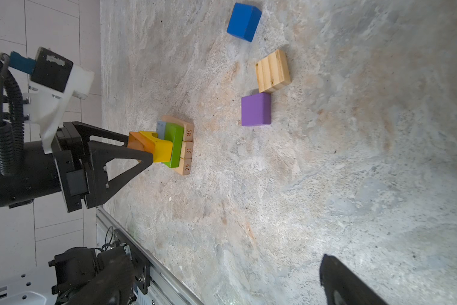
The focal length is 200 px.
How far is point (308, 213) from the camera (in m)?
0.19
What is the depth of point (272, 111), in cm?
21.6
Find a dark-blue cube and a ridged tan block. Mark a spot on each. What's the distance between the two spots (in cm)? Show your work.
Dark-blue cube: pixel (243, 22), depth ≈ 22.0 cm
Ridged tan block: pixel (273, 70), depth ≈ 19.8 cm
Gap across the image ≈ 6.4 cm
Depth gap = 22.0 − 19.8 = 2.2 cm
Distance = √(gap across the image² + depth gap²) = √(6.4² + 2.2²) = 6.8 cm
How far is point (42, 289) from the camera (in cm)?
34.2
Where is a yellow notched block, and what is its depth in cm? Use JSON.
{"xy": [162, 149], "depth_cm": 28.9}
